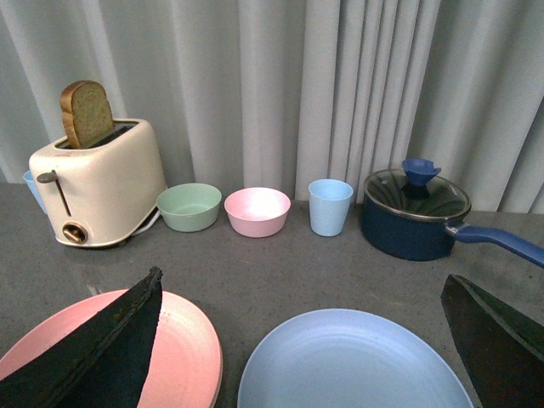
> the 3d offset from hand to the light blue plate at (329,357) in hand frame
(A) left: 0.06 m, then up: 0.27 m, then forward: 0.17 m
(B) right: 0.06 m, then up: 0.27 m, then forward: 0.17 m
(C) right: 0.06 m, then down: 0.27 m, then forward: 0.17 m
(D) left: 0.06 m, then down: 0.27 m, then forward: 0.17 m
C
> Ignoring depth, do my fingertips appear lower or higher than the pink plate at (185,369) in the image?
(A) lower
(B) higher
B
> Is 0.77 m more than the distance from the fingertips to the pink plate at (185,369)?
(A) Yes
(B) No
A
